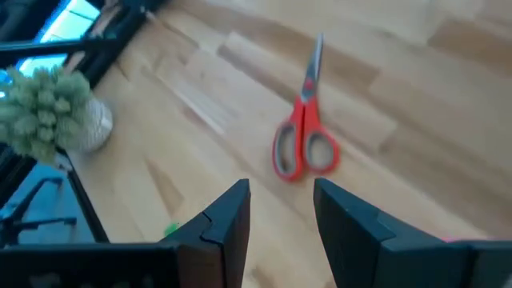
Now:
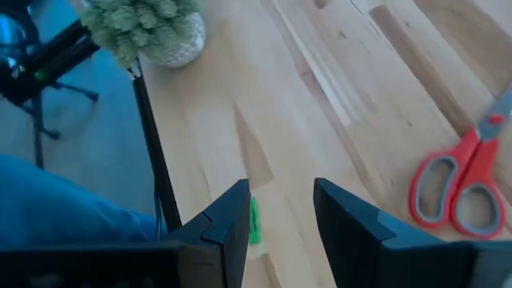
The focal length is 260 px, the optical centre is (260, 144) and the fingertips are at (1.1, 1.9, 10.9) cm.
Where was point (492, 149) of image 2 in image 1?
[314, 104]
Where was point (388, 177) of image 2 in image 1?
[261, 157]
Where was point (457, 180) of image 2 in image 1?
[299, 136]
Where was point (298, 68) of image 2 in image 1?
[182, 111]
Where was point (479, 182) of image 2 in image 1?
[313, 131]
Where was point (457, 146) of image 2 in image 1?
[292, 113]
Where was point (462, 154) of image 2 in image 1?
[297, 117]
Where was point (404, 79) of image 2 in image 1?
[249, 85]
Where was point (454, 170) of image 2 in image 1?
[294, 130]
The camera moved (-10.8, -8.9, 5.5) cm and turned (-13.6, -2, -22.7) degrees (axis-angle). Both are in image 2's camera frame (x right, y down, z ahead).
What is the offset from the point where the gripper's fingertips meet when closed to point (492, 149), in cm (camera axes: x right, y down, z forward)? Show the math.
In image 1: (314, 104)
Lens distortion: small
Corrected for the turn = (314, 104) rotated by (13.6, 2, 22.7) degrees = (351, 66)
Parallax in x = 351 - 492 = -141 px
Pixels from centre = 351 - 260 = 91 px
Depth = (focal length * move right - pixels from centre * move ahead) / parallax = (260 * (-10.8) - 91 * 5.5) / (-141) = (-2808 - 500.5) / (-141) = -3308.5 / (-141) = 23.5 cm
Right of the camera ≈ 21.2 cm
Down from the camera ≈ 0.4 cm
Offset = (right, down, depth) - fingertips = (21.2, 0.4, 23.5) - (1.1, 1.9, 10.9) = (20.1, -1.5, 12.6) cm
Would closing now pinch that exact spot? no
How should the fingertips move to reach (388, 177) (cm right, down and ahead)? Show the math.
In image 1: (261, 157)
Lens distortion: small
Corrected for the turn = (261, 157) rotated by (13.6, 2, 22.7) degrees = (277, 97)
Parallax in x = 277 - 388 = -111 px
Pixels from centre = 277 - 260 = 17 px
Depth = (focal length * move right - pixels from centre * move ahead) / parallax = (260 * (-10.8) - 17 * 5.5) / (-111) = (-2808 - 93.5) / (-111) = -2901.5 / (-111) = 26.1 cm
Right of the camera = (x - centre x) * depth / focal length = (388 - 260) * 26.1 / 260 = 12.8 cm
Down from the camera = (y - centre y) * depth / focal length = (177 - 144) * 26.1 / 260 = 3.3 cm
Offset = (right, down, depth) - fingertips = (12.8, 3.3, 26.1) - (1.1, 1.9, 10.9) = (11.7, 1.4, 15.2) cm
Would closing now pinch that exact spot? no
